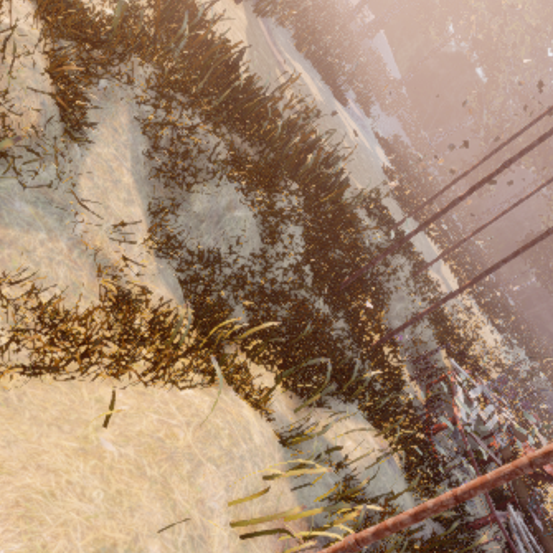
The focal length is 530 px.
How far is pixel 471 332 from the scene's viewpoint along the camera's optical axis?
2792 cm

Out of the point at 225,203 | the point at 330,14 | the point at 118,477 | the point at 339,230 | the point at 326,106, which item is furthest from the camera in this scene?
the point at 330,14

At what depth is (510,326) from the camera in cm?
4012

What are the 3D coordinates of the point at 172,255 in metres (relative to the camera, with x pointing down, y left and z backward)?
(-0.32, 1.94, -10.25)

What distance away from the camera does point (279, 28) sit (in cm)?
3056

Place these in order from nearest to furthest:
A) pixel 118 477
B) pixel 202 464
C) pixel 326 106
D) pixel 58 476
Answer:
pixel 58 476
pixel 118 477
pixel 202 464
pixel 326 106

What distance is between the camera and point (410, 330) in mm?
19529

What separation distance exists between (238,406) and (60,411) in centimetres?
268

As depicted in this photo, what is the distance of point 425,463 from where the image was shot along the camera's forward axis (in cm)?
1405

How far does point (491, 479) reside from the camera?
4.88 metres

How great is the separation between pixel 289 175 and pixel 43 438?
34.3 feet

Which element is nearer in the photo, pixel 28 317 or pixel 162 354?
pixel 28 317

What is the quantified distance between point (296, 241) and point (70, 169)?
616 centimetres

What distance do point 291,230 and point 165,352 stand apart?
6.75 meters

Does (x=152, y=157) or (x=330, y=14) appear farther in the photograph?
(x=330, y=14)

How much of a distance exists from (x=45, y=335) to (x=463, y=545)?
9990 millimetres

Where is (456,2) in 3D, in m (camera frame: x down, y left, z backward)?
(-38.45, -26.16, -83.61)

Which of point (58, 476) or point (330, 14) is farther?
point (330, 14)

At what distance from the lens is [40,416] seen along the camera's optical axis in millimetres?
5665

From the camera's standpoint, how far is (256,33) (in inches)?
944

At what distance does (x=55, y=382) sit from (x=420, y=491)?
377 inches

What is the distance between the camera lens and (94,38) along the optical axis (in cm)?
1025

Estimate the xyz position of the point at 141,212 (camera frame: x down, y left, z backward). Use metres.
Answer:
(-1.05, 2.37, -9.79)
